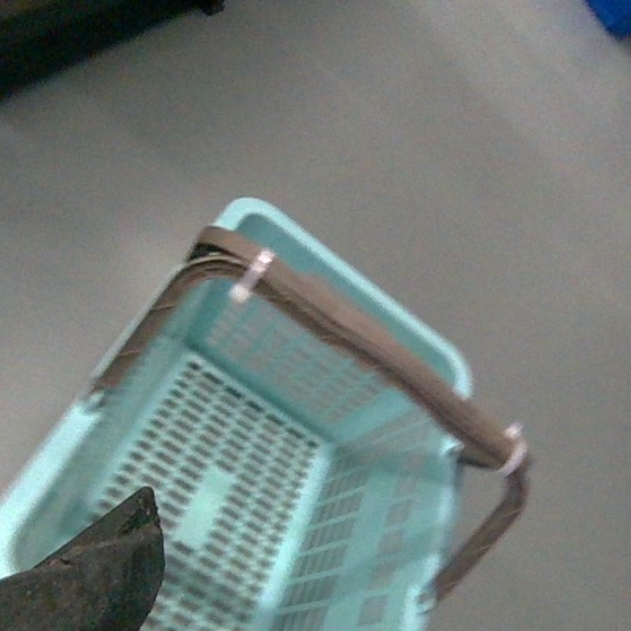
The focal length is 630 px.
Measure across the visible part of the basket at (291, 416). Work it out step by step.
Physical span ≈ 28.4 cm
Edges: (96, 372), (427, 608)
Span in the image = √((427 − 96)² + (608 − 372)²) = 407 px
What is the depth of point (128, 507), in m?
0.094
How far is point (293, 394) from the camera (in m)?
0.678
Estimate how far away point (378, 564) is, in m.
0.531
